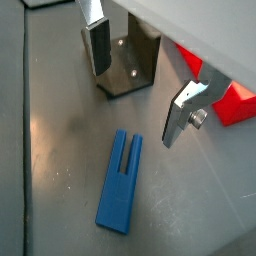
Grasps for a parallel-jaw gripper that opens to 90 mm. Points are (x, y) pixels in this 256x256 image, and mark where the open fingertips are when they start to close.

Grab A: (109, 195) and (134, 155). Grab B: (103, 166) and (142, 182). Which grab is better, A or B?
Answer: B

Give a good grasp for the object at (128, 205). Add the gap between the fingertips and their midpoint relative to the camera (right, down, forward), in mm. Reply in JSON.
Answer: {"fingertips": [[100, 171], [144, 185]], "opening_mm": 62, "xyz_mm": [-4, 51, 211]}

